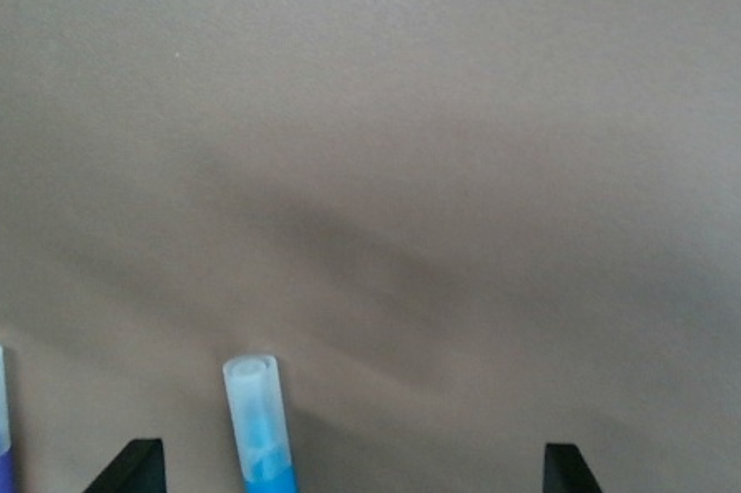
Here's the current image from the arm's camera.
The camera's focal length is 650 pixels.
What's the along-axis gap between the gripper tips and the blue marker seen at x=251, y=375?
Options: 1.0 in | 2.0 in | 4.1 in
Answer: 1.0 in
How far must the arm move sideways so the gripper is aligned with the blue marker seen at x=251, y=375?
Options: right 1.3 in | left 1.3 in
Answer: left 1.3 in
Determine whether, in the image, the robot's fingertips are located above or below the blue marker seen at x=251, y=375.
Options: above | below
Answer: below
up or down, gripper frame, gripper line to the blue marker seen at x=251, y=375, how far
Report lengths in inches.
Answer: up 0.5 in
